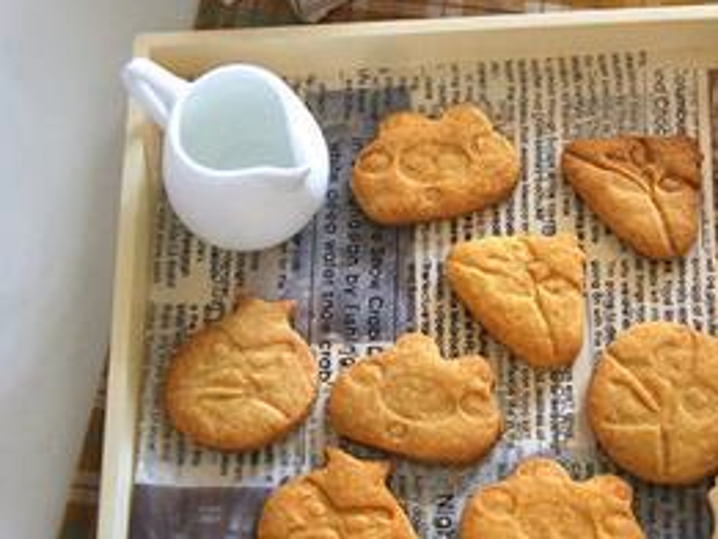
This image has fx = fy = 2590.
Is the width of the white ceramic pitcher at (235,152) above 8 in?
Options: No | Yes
No
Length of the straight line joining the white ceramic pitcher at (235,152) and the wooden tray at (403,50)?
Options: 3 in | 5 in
3 in
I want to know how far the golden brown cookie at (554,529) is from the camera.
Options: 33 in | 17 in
33 in
